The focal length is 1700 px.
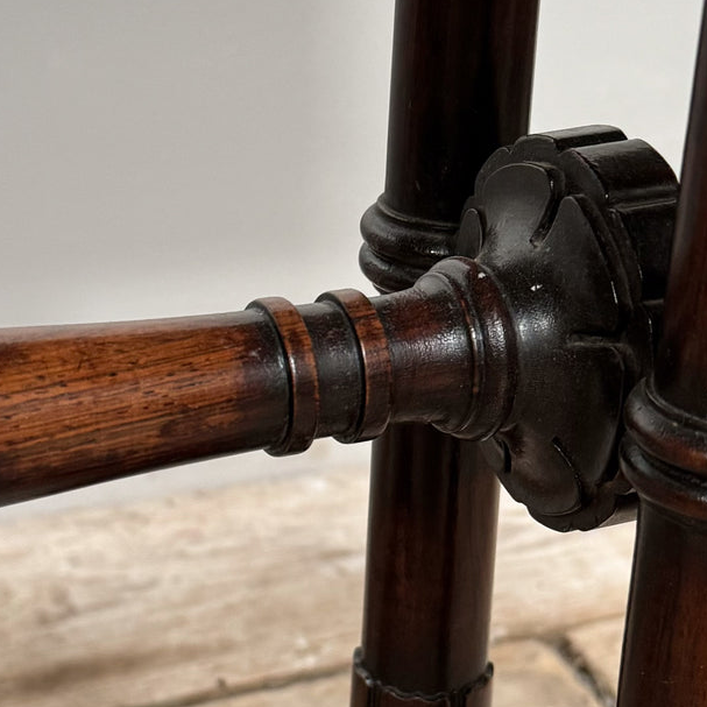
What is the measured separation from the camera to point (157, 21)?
1.23 meters

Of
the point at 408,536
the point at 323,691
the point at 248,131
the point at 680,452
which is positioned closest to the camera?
the point at 680,452

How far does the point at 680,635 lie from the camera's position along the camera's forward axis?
0.50m

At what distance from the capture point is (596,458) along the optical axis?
55 centimetres

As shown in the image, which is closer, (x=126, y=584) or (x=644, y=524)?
(x=644, y=524)

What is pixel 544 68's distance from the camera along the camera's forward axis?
139cm

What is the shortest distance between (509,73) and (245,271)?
2.33ft

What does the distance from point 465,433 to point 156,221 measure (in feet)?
2.47

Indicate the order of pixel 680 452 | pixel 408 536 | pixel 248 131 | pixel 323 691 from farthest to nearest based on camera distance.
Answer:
pixel 248 131
pixel 323 691
pixel 408 536
pixel 680 452

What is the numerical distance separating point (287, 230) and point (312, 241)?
3 cm

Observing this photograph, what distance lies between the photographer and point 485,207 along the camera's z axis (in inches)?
23.6

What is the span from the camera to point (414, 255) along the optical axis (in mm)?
661

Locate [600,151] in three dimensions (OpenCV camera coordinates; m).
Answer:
(0.08, -0.07, 0.56)

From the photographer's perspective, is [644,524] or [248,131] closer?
[644,524]

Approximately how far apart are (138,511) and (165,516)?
0.02 meters

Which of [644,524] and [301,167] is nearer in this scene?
[644,524]

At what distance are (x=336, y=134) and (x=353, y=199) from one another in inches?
2.3

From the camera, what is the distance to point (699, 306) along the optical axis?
471 mm

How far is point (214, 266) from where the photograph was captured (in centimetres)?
132

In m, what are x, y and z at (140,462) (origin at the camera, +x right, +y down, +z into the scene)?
(-0.06, 0.03, 0.51)

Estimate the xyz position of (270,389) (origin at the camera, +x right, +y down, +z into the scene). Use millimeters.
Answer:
(-25, 11, 524)

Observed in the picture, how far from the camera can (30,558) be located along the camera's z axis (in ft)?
4.02

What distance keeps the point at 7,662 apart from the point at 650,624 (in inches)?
26.6
